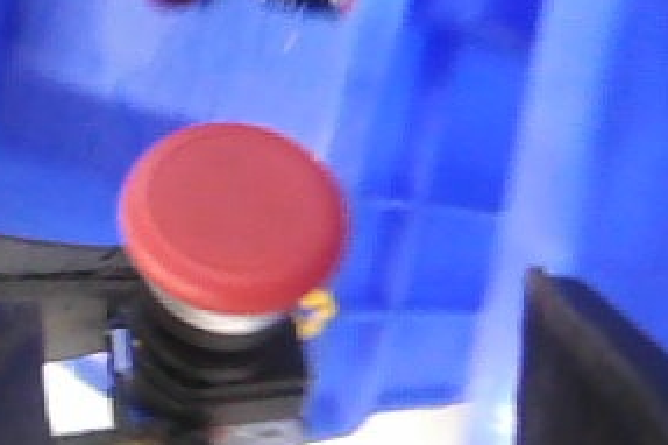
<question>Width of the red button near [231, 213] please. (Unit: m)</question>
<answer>0.038 m</answer>
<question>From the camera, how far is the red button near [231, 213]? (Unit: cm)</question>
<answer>18.8 cm</answer>
